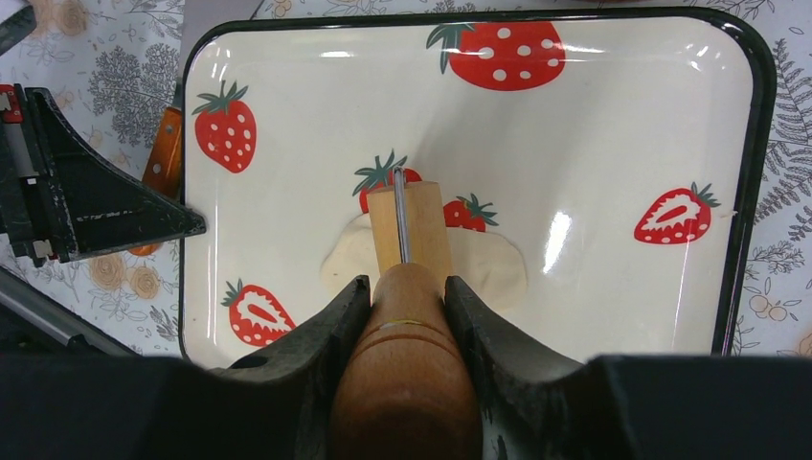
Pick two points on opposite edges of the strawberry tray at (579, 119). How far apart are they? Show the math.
True span ≈ 35.8 cm
Edge pixels: (183, 191), (758, 182)
Span in pixels = √((758 - 183)² + (191 - 182)²) = 575 px
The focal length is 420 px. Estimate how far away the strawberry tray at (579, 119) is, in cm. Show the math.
Distance = focal length · true span / span in pixels = 420 · 35.8 / 575 = 26.1 cm
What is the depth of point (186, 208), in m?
0.294
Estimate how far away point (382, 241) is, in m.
0.222
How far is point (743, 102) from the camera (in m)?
0.219
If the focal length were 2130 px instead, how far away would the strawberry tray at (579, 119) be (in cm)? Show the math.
Distance = focal length · true span / span in pixels = 2130 · 35.8 / 575 = 132.6 cm
